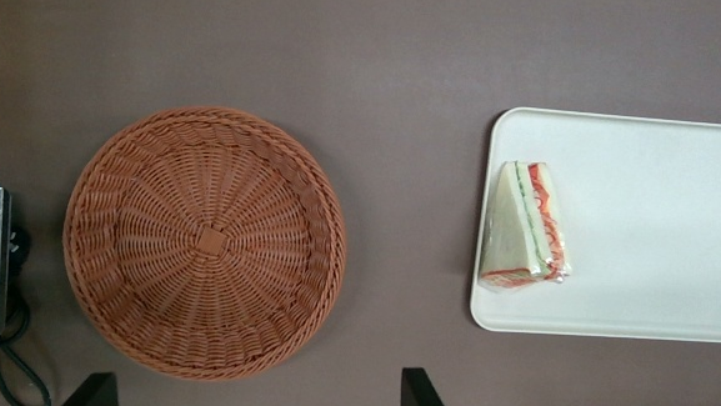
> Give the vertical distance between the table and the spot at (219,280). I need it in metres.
about 0.015 metres
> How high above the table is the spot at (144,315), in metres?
about 0.022 metres
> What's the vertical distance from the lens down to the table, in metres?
about 0.556 metres
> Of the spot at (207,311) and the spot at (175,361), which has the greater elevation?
the spot at (175,361)
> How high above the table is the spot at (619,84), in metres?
about 0.000 metres
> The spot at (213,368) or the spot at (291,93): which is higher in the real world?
the spot at (213,368)
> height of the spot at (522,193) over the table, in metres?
about 0.038 metres
